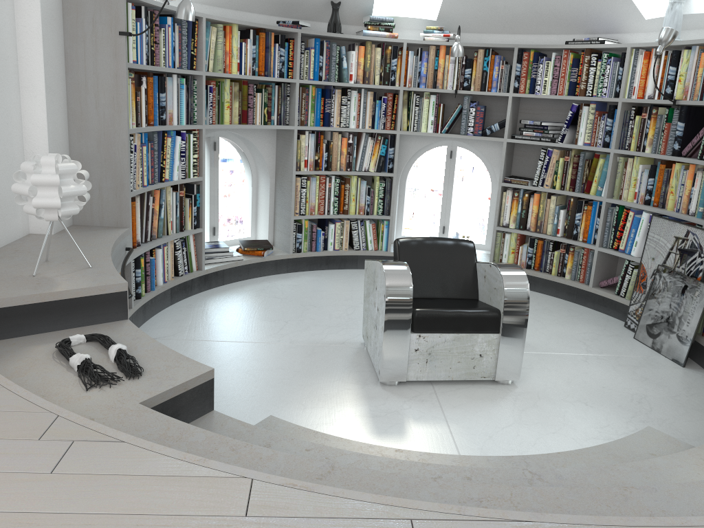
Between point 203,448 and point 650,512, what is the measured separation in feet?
4.09

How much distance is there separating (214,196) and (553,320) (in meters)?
6.14

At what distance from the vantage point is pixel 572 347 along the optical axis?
410 centimetres

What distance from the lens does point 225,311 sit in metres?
4.38

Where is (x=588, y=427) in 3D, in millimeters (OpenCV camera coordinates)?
(1197, 918, 3080)

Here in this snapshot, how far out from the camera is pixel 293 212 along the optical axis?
17.4 feet

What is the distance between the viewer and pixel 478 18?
208 inches

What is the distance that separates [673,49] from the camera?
444 cm

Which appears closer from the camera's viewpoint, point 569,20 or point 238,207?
point 569,20

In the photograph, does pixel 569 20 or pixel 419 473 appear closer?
pixel 419 473

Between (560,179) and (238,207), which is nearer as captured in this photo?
(560,179)

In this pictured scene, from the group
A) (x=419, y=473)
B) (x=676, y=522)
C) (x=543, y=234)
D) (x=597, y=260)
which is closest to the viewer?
(x=676, y=522)

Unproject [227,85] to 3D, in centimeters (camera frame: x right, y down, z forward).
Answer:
(-96, -123, 467)

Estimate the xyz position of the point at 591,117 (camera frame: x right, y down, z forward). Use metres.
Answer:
(1.90, -1.01, 4.83)

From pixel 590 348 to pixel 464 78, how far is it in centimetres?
252

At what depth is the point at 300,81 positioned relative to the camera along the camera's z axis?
5.04m

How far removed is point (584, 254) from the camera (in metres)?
4.99

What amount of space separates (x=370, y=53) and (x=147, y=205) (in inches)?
92.8

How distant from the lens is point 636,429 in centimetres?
309

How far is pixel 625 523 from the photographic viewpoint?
51.4 inches

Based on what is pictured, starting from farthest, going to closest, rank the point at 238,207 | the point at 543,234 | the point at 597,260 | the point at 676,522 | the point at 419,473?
the point at 238,207
the point at 543,234
the point at 597,260
the point at 419,473
the point at 676,522

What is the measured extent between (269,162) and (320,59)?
997mm

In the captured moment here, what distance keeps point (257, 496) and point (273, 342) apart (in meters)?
2.58
